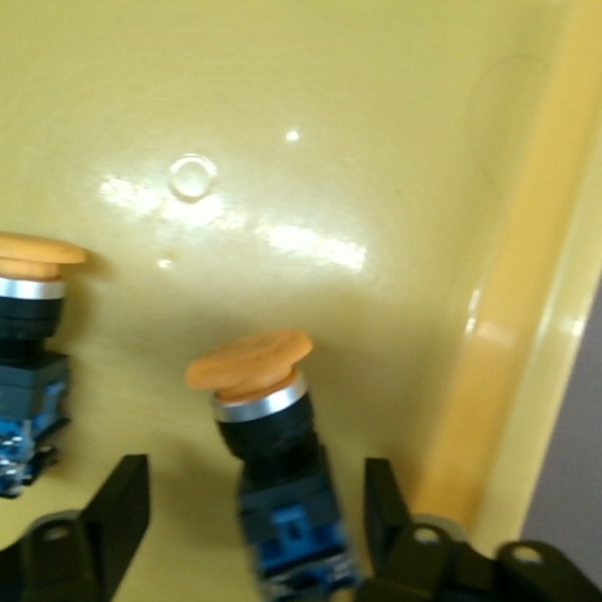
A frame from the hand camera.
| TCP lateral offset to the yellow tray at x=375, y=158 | Right 3.9 centimetres |
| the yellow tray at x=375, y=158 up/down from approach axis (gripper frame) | Up 10.3 centimetres |
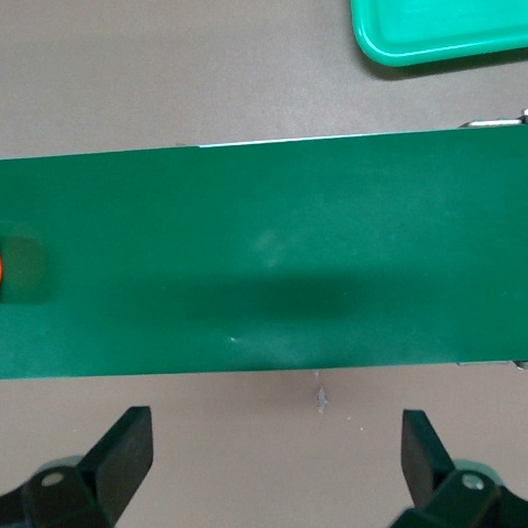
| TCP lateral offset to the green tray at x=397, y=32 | Right 7.8 centimetres |
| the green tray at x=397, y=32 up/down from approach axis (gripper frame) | Up 21.3 centimetres |
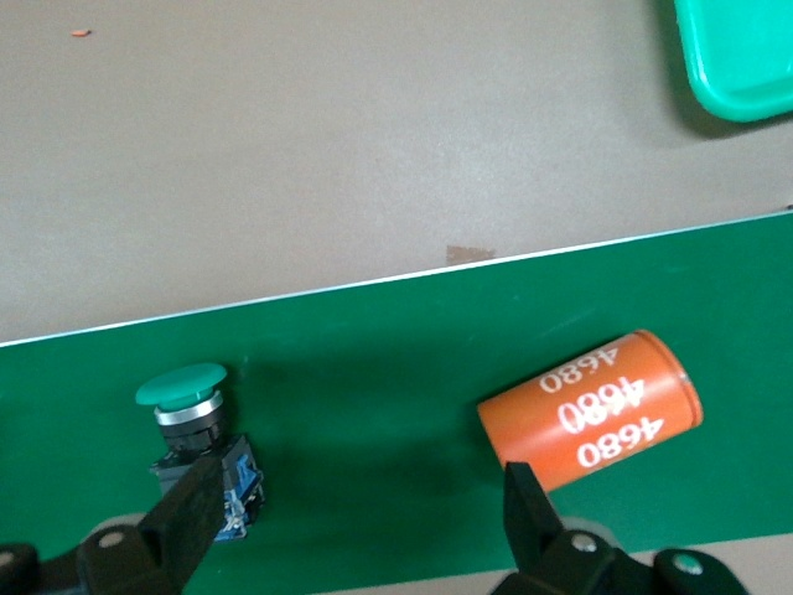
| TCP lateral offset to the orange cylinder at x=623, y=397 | Right 10.3 centimetres |
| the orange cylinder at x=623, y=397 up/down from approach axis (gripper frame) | Up 1.6 centimetres |
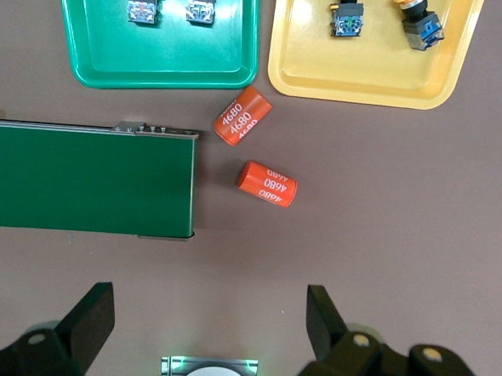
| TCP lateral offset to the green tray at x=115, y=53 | Left 15.4 centimetres |
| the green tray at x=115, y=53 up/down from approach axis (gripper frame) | Up 19.2 centimetres |
